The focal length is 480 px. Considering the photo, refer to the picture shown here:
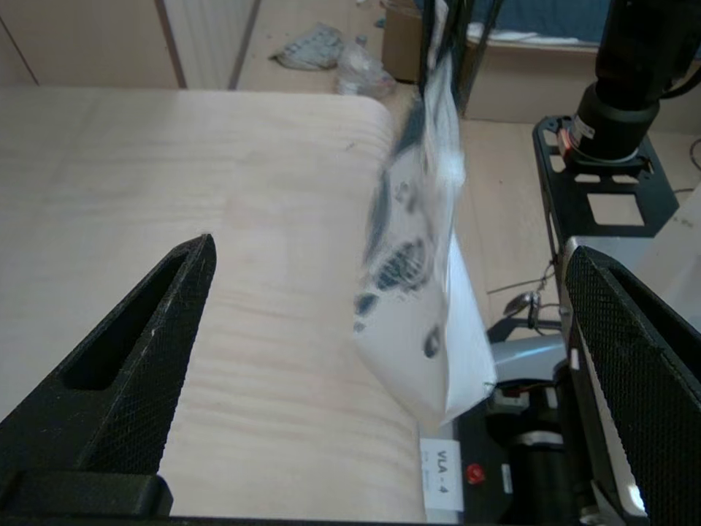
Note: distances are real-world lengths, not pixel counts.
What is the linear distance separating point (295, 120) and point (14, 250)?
0.751 feet

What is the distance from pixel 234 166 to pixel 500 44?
117.7cm

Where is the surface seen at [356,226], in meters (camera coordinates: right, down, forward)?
(0.005, -0.027, 0.339)

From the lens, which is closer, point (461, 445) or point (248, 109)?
point (248, 109)

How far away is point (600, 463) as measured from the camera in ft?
1.41

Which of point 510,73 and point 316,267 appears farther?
point 510,73

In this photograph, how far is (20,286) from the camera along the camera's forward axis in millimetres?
301

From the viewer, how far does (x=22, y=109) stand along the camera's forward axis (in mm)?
401

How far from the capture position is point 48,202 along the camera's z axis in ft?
1.12

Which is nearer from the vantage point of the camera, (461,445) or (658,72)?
(658,72)

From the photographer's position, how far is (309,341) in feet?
0.93

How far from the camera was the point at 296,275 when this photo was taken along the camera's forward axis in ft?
1.02

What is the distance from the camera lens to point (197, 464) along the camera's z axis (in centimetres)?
24.2

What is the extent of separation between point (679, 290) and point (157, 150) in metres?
0.42

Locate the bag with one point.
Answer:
[416, 291]

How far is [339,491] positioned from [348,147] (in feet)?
0.84

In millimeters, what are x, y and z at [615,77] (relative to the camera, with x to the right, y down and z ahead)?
(297, -208, 522)

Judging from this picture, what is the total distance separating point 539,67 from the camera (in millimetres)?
1399
